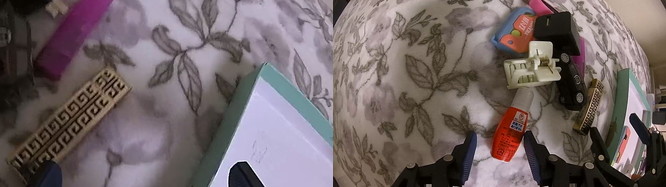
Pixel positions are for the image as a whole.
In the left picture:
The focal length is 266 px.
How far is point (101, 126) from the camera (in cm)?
15.3
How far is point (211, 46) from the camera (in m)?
0.205
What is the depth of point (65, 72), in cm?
15.8
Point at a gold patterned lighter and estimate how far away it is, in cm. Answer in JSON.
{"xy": [70, 124], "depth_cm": 13.3}
